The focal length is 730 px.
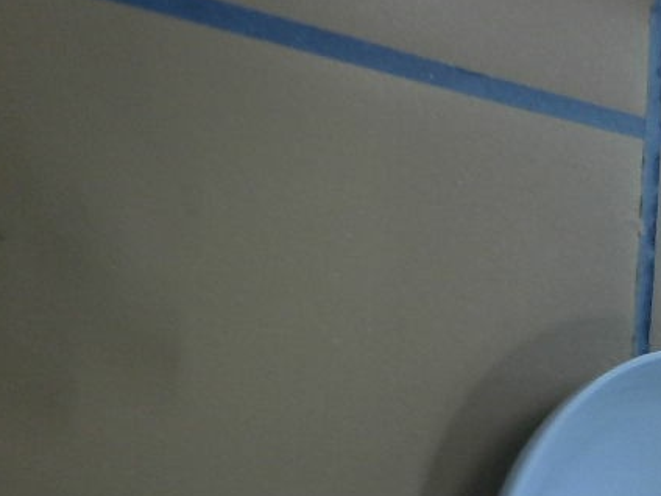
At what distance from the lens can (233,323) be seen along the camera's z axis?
0.871ft

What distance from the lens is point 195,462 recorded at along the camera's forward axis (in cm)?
25.6

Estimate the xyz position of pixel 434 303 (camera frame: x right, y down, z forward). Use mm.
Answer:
(43, 23, 295)

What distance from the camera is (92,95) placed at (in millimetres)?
250

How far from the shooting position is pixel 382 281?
28.8 centimetres

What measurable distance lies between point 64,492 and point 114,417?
0.089 feet

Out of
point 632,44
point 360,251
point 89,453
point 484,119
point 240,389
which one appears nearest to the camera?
point 89,453

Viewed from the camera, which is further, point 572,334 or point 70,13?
point 572,334

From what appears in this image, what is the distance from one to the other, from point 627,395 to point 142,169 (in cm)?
22.0

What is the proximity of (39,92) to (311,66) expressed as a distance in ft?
0.315

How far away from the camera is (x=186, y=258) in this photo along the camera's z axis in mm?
260

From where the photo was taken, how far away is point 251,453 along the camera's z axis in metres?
0.264

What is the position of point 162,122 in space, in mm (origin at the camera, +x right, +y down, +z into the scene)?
(-58, -43, 258)

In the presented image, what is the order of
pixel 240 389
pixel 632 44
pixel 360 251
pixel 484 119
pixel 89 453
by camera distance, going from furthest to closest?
1. pixel 632 44
2. pixel 484 119
3. pixel 360 251
4. pixel 240 389
5. pixel 89 453

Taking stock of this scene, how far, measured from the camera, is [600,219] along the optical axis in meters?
0.329

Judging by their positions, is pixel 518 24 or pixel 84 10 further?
pixel 518 24

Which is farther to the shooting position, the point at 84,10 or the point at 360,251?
the point at 360,251

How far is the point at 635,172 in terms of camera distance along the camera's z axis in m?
0.338

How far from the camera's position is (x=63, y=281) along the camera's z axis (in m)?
0.243

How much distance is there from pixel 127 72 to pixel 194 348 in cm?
9.7

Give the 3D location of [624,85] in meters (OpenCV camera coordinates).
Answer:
(0.140, -0.078, 0.340)

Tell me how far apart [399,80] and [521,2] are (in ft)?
0.239

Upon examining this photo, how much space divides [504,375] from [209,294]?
0.129 meters
